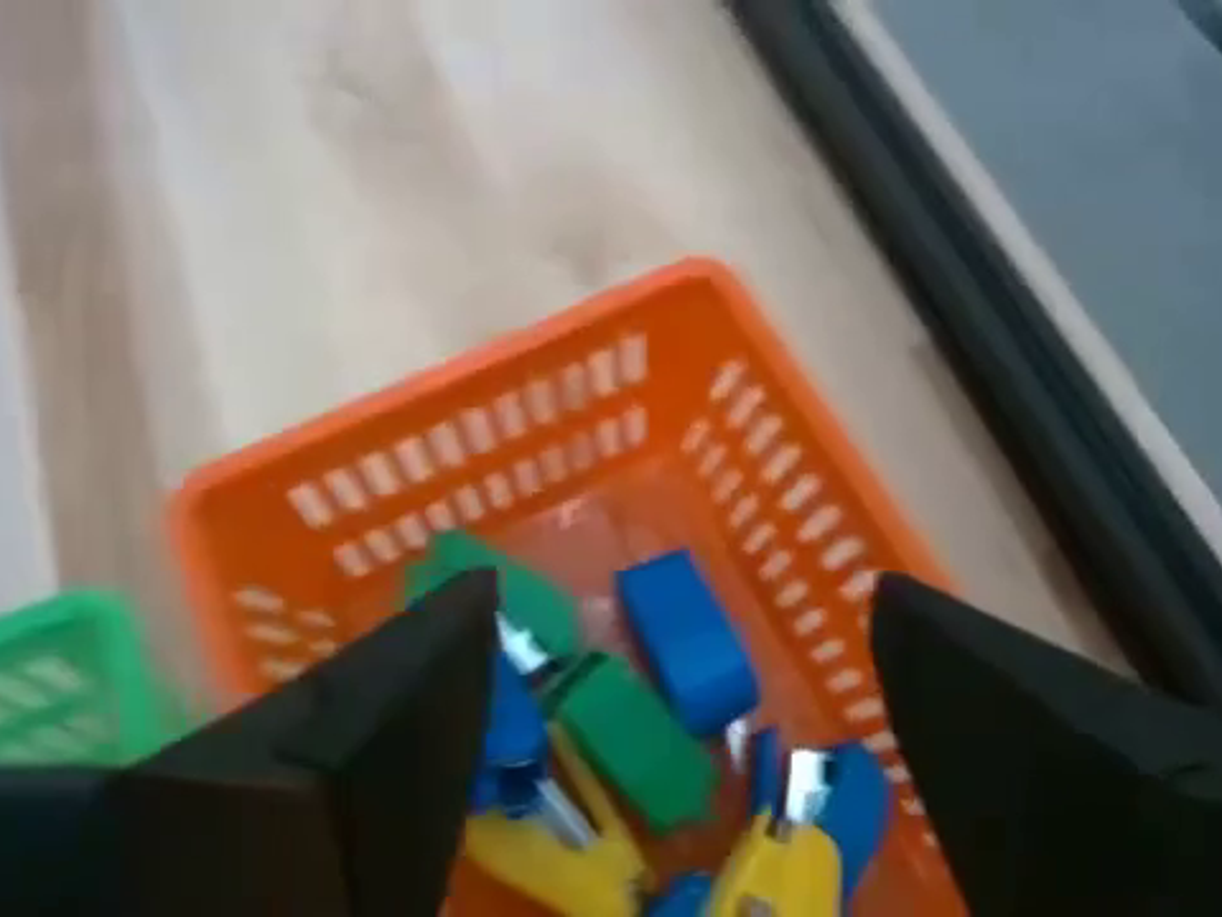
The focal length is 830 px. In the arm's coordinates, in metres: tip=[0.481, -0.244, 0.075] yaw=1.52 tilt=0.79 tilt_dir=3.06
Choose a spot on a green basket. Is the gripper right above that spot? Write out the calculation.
Green basket: at (34, 689)
Where the gripper would land: (651, 690)
Gap right in the picture ≈ -0.111 m
Gap up in the picture ≈ -0.005 m
Picture right, in the arm's axes = (cos(yaw), sin(yaw)) = (cos(1.52), sin(1.52)) = (0.051, 0.999)
Picture up, in the arm's axes = (-sin(yaw), cos(yaw)) = (-0.999, 0.051)
Move = gap right × picture right + gap up × picture up = -0.111 × (0.051, 0.999) + (-0.005) × (-0.999, 0.051) = (-0.001, -0.111) m
New position = tip + move = (0.481, -0.244) + (-0.001, -0.111) = (0.480, -0.355) m
Length of the move = √((-0.001)² + (-0.111)²) = 0.111 m
Lined up (within 0.02 m)? 0.111 ≥ 0.02, so no
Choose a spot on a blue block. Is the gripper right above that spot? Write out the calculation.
Blue block: at (673, 610)
Where the gripper would land: (651, 690)
Gap right in the picture ≈ 0.004 m
Gap up in the picture ≈ 0.015 m
Picture right, in the arm's axes = (cos(yaw), sin(yaw)) = (cos(1.52), sin(1.52)) = (0.051, 0.999)
Picture up, in the arm's axes = (-sin(yaw), cos(yaw)) = (-0.999, 0.051)
Move = gap right × picture right + gap up × picture up = 0.004 × (0.051, 0.999) + 0.015 × (-0.999, 0.051) = (-0.015, 0.005) m
New position = tip + move = (0.481, -0.244) + (-0.015, 0.005) = (0.466, -0.239) m
Length of the move = √((-0.015)² + 0.005²) = 0.016 m
Lined up (within 0.02 m)? 0.016 < 0.02, so yes
